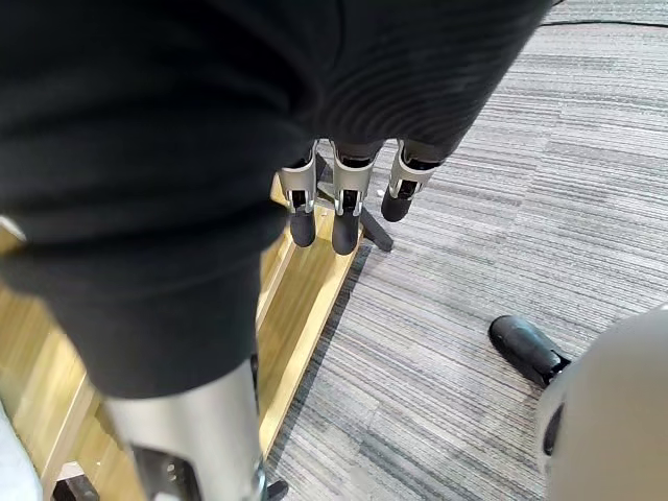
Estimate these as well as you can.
The spot at pixel (x=581, y=480) appears at a camera distance of 16.5 cm.
The spot at pixel (x=531, y=388) sits 48.1 cm from the camera.
Of the spot at pixel (x=127, y=49) and the spot at pixel (x=473, y=291), the more distant from the viewpoint is the spot at pixel (x=473, y=291).
The image puts the spot at pixel (x=435, y=291) at a depth of 57.3 cm.
